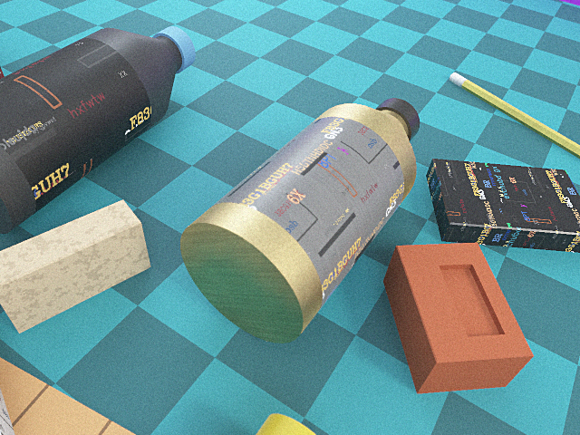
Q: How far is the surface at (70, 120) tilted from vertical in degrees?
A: about 33°
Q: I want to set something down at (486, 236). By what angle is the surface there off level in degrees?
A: about 90°
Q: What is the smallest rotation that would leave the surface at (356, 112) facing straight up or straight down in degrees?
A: about 9°
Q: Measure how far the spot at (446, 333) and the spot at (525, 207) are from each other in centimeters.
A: about 12.1 centimeters
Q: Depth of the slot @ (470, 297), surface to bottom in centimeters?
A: about 0.4 centimeters
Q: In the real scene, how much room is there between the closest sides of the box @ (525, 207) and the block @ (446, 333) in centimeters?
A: about 2.5 centimeters
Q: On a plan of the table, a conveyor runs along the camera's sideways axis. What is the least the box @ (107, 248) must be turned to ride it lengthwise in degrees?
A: about 39°
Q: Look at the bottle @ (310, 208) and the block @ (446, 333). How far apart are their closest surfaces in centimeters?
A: about 1.1 centimeters
